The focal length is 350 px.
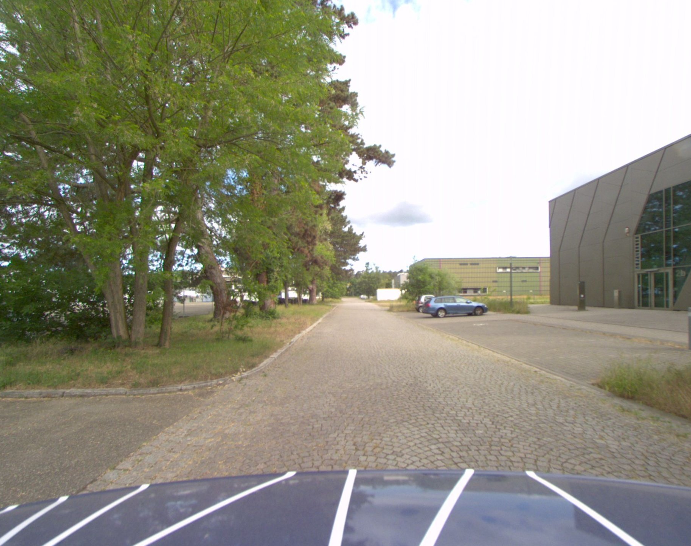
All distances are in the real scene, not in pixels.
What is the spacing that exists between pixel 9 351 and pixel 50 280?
6.55 ft

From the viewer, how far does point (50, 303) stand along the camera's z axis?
8.39 m

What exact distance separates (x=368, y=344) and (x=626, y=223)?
23.1 metres

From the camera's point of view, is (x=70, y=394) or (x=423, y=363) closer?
(x=70, y=394)

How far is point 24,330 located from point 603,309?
1201 inches

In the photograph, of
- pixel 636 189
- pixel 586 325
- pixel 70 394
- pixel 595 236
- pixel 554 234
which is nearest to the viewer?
pixel 70 394

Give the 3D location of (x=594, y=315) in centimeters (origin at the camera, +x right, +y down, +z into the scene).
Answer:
(1480, 254, 2004)

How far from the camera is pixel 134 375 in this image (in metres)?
6.52

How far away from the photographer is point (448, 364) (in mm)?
8257

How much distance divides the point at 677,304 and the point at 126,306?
2742 centimetres

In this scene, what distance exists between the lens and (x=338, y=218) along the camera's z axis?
40.3 metres

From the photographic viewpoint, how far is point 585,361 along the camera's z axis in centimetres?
839

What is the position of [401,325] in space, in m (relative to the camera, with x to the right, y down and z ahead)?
(3.12, 2.91, 18.98)

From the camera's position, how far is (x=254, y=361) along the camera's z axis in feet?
27.3

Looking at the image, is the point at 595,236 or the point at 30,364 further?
the point at 595,236

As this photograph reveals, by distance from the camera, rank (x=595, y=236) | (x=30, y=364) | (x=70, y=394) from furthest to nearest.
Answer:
(x=595, y=236)
(x=30, y=364)
(x=70, y=394)

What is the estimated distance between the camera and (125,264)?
201 inches

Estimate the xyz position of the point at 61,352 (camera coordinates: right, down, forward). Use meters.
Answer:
(-6.55, 1.86, 8.07)

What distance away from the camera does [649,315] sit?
60.7 ft

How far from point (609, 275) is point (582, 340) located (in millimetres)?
17701

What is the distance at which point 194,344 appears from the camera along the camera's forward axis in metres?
11.2

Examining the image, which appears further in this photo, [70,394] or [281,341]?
[281,341]

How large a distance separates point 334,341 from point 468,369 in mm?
6156
